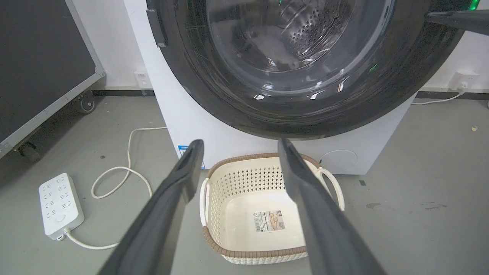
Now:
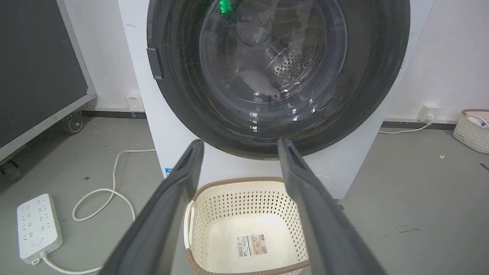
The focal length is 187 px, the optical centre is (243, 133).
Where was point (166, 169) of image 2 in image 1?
[179, 146]
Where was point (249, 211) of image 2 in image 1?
[265, 187]
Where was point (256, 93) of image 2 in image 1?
[272, 61]
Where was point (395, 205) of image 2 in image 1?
[421, 181]
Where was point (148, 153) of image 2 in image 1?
[160, 131]
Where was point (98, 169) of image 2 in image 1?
[113, 148]
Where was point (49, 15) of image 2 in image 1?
out of view
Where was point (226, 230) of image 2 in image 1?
[243, 206]
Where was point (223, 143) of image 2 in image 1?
[237, 118]
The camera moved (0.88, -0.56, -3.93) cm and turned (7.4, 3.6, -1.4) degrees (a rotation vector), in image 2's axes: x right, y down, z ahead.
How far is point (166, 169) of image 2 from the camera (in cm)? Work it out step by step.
In image 1: (179, 146)
Lens distortion: small
With the camera's turn undone = (179, 146) rotated by (-7.4, -3.6, 1.4) degrees = (164, 169)
Parallax in x = 164 - 166 = -2 px, too small to triangulate
Estimated depth: about 58.2 cm
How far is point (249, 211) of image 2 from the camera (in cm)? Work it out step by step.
In image 1: (265, 187)
Lens distortion: small
With the camera's turn undone = (265, 187) rotated by (-7.4, -3.6, 1.4) degrees = (252, 214)
Parallax in x = 252 - 249 = 3 px, too small to triangulate
Estimated depth: about 59.7 cm
